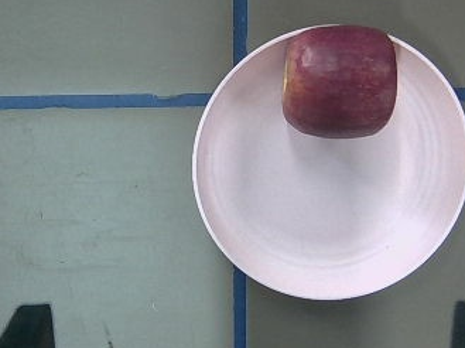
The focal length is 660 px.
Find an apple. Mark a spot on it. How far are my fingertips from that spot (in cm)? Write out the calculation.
Where the fingertips would meet: pixel (251, 320), depth ≈ 15.9 cm
Apple: pixel (341, 67), depth ≈ 40.5 cm
Forward = object depth − fingertip depth = 40.5 − 15.9 = 24.6 cm
Right of the fingertips ≈ 7.3 cm
Down from the fingertips ≈ -9.6 cm
Total distance = √(forward² + right² + down²) = √(24.6² + 7.3² + (-9.6)²) = 27.4 cm
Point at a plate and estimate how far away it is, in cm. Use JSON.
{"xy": [322, 218], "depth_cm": 50.1}
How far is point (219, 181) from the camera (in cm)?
48.8
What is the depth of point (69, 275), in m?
0.511
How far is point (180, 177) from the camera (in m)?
0.498
